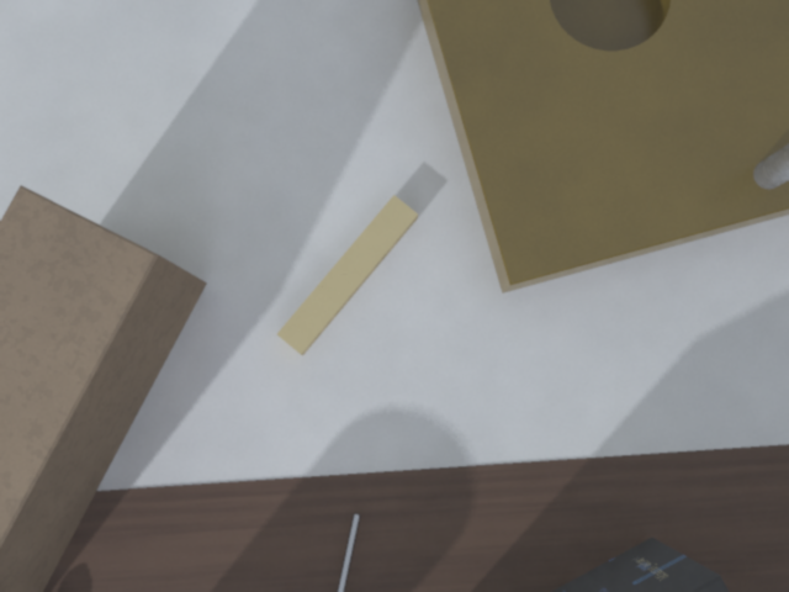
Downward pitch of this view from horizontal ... 83 deg
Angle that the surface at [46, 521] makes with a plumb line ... 0 deg
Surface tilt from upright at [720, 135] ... 90 deg
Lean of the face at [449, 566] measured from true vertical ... 90 deg
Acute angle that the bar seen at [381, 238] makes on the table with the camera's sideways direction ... 50 deg
